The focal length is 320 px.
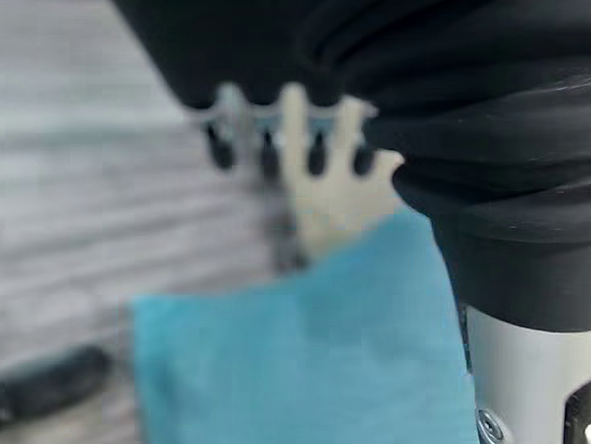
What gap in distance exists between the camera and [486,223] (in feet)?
0.209

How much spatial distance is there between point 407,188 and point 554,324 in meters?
0.046

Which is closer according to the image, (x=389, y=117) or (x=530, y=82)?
(x=530, y=82)

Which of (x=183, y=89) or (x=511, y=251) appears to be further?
(x=183, y=89)

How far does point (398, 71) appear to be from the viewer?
64mm

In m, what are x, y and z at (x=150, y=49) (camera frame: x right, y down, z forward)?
(-0.040, -0.047, 0.090)

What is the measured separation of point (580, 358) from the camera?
0.244 ft

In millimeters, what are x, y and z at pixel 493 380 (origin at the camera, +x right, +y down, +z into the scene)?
(56, 45, 87)

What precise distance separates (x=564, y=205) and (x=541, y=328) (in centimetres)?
3.4

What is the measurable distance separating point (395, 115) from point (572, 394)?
0.083 meters

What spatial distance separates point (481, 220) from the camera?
0.064m

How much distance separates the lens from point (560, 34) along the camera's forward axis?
0.046m

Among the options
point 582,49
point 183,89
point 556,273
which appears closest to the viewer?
point 582,49

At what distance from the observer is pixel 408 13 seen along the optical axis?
0.179 feet

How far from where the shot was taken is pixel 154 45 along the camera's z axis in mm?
89

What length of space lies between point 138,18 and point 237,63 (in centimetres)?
2.6

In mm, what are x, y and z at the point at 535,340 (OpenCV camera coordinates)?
(59, 29, 75)

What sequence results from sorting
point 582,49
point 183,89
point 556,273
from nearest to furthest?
point 582,49 < point 556,273 < point 183,89

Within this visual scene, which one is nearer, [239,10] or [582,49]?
[582,49]

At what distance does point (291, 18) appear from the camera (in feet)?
0.237

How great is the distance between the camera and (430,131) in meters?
0.063

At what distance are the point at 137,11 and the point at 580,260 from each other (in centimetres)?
11.5

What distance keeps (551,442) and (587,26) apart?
104mm
